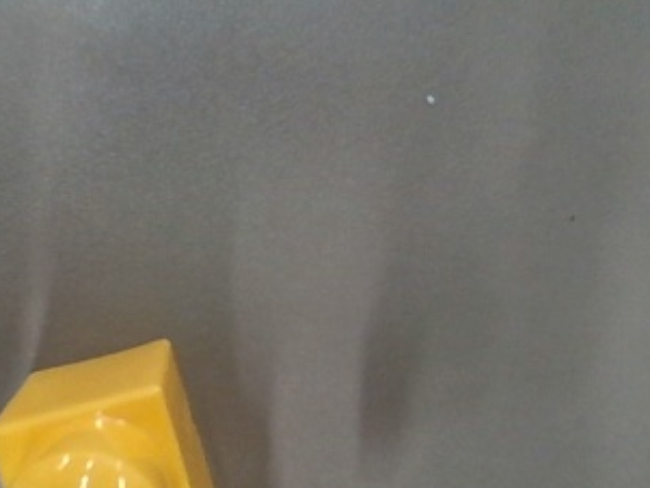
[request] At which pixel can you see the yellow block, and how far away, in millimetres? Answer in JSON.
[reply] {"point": [117, 467], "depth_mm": 125}
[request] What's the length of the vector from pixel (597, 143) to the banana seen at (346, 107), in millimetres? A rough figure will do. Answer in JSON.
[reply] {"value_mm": null}
